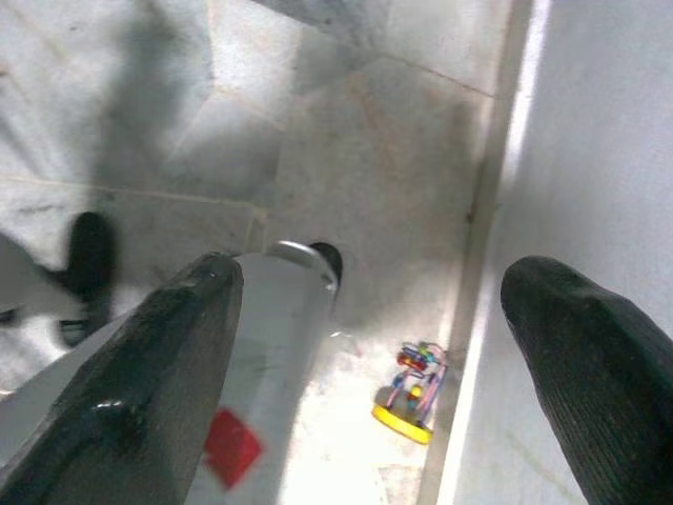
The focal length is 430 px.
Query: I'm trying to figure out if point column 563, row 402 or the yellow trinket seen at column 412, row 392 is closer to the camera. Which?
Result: point column 563, row 402
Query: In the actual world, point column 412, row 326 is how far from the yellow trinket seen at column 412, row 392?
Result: around 3.7 inches
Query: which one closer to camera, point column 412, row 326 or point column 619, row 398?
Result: point column 619, row 398
